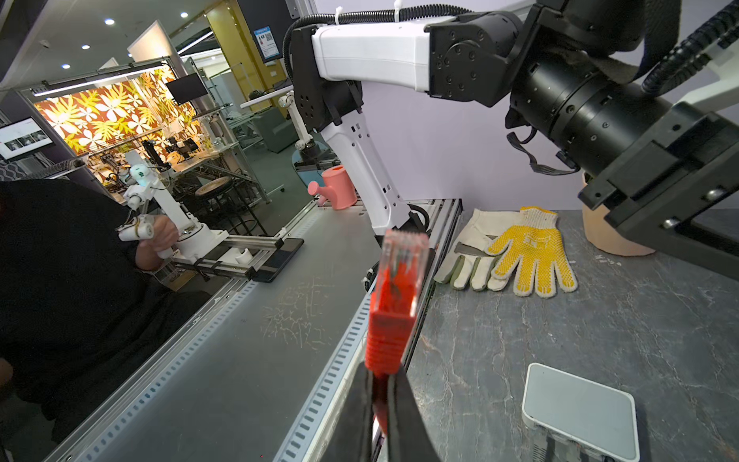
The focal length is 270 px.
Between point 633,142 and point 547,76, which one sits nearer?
point 633,142

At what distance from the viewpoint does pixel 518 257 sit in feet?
1.681

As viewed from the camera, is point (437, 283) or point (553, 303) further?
point (437, 283)

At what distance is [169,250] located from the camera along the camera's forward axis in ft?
2.936

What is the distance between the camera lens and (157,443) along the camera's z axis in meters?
0.466

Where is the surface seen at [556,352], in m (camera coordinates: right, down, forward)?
(0.266, 0.161, 0.374)

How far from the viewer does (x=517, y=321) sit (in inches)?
16.85

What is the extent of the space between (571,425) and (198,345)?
69.4 cm

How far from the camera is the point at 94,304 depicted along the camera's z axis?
0.772m

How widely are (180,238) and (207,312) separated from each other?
0.338m

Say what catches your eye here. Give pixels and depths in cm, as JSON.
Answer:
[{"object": "red plug", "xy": [398, 299], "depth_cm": 7.4}, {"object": "white box", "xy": [581, 410], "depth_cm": 30.0}]

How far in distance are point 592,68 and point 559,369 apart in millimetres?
346

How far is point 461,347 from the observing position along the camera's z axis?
0.426 m

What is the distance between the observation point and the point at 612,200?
0.170 metres

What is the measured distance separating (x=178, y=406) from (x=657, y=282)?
0.838 metres

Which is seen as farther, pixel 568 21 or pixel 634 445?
pixel 634 445

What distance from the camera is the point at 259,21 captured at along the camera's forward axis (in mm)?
738

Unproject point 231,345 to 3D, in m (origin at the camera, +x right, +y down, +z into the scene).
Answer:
(-0.296, 0.230, 0.588)
